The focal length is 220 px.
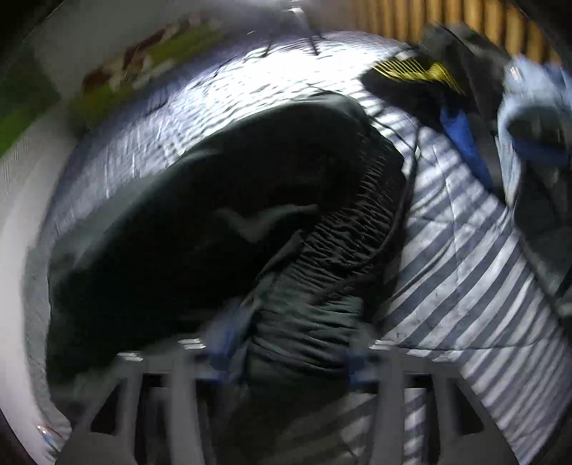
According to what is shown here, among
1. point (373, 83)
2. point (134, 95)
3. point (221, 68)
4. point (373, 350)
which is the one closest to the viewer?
point (373, 350)

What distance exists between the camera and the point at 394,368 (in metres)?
0.061

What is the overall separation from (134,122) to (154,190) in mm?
427

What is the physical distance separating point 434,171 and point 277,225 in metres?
0.134

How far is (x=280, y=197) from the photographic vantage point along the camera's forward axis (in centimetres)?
11.9

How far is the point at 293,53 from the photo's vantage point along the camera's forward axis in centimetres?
28.8

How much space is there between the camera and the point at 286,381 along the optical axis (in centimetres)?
8.3

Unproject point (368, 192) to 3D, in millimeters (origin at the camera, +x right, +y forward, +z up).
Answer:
(51, 125, 30)

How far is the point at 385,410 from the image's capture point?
0.042m

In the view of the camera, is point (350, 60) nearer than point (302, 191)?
No

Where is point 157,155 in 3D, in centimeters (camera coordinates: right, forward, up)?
(-16.0, 22.6, 10.8)

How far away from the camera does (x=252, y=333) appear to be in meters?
0.092

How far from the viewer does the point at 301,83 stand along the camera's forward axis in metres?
0.223

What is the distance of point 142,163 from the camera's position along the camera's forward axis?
0.753 feet

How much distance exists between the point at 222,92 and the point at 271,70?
0.272 feet

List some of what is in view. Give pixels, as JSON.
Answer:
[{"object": "striped quilt", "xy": [464, 272]}, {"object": "black pants", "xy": [232, 200]}]

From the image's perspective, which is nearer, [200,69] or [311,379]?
[311,379]

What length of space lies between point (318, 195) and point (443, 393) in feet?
0.372
